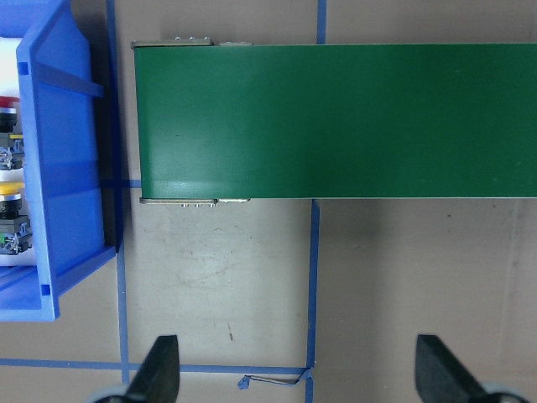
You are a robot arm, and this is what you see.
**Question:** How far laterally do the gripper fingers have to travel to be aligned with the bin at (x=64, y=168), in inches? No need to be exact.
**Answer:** left by 9

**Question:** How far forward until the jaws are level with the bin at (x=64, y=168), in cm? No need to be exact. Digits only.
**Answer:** 23

